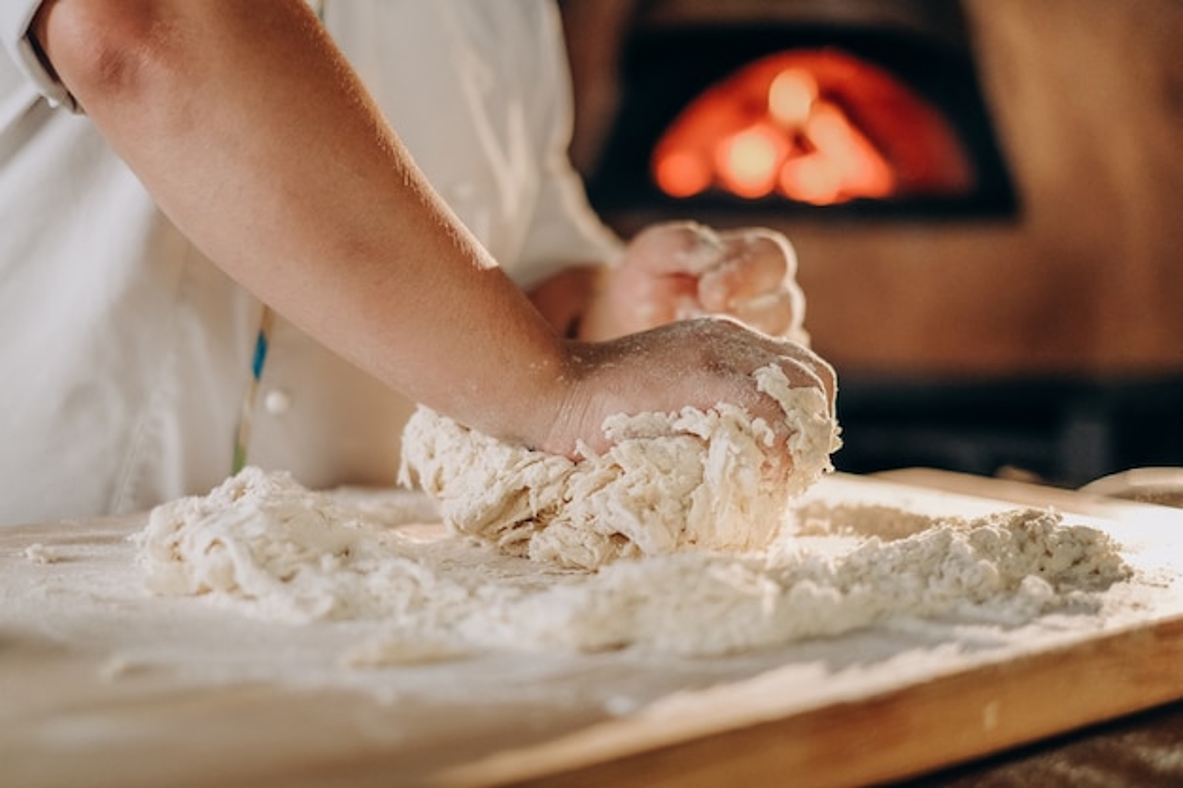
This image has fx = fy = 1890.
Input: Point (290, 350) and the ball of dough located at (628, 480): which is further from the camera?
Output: Point (290, 350).
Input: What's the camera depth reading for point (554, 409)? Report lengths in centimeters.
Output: 78.9 cm or so.
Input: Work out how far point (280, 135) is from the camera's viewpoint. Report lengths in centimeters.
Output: Maybe 72.0 cm.
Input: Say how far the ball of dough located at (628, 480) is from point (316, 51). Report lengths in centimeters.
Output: Best guess: 21.2 cm.
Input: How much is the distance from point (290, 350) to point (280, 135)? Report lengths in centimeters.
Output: Straight line: 32.1 cm.
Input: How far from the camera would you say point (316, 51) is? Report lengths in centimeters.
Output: Close to 73.6 cm.
